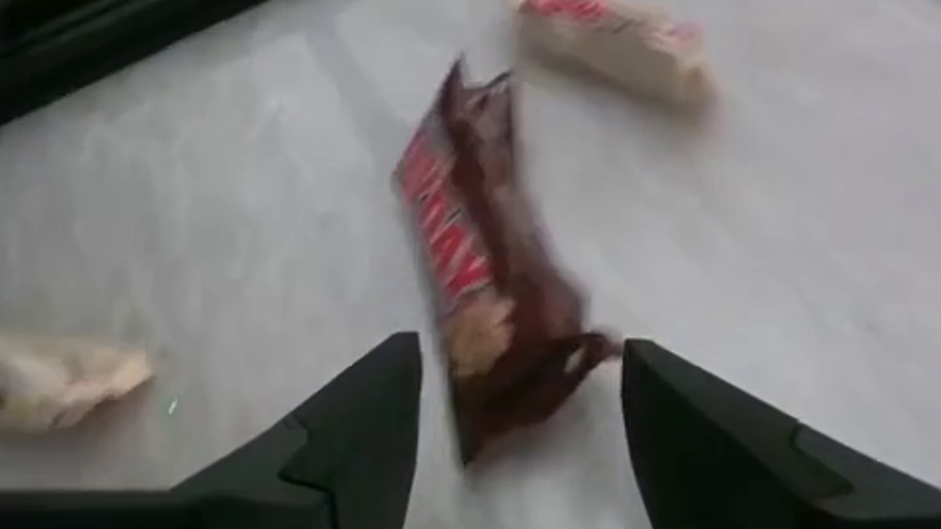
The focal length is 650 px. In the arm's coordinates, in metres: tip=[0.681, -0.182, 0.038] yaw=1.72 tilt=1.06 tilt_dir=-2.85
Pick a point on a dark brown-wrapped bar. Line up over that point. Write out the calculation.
Dark brown-wrapped bar: at (524, 354)
Where the gripper would land: (534, 378)
Offset right in the image ≈ -0.002 m
Offset up in the image ≈ 0.003 m
Image right, in the arm's axes = (cos(yaw), sin(yaw)) = (cos(1.72), sin(1.72)) = (-0.149, 0.989)
Image up, in the arm's axes = (-sin(yaw), cos(yaw)) = (-0.989, -0.149)
Move = offset right × image right + offset up × image up = -0.002 × (-0.149, 0.989) + 0.003 × (-0.989, -0.149) = (-0.003, -0.002) m
Goal = tip + move = (0.681, -0.182) + (-0.003, -0.002) = (0.678, -0.184) m
Distance to move = √((-0.003)² + (-0.002)²) = 0.004 m
Lined up already (within 0.02 m)? 0.004 < 0.02, so yes
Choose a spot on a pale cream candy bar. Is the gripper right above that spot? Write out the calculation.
Pale cream candy bar: at (597, 34)
Where the gripper would land: (534, 378)
Offset right in the image ≈ 0.023 m
Offset up in the image ≈ 0.095 m
Image right, in the arm's axes = (cos(yaw), sin(yaw)) = (cos(1.72), sin(1.72)) = (-0.149, 0.989)
Image up, in the arm's axes = (-sin(yaw), cos(yaw)) = (-0.989, -0.149)
Move = offset right × image right + offset up × image up = 0.023 × (-0.149, 0.989) + 0.095 × (-0.989, -0.149) = (-0.097, 0.009) m
Goal = tip + move = (0.681, -0.182) + (-0.097, 0.009) = (0.584, -0.173) m
Distance to move = √((-0.097)² + 0.009²) = 0.097 m
Lined up (within 0.02 m)? 0.097 ≥ 0.02, so no
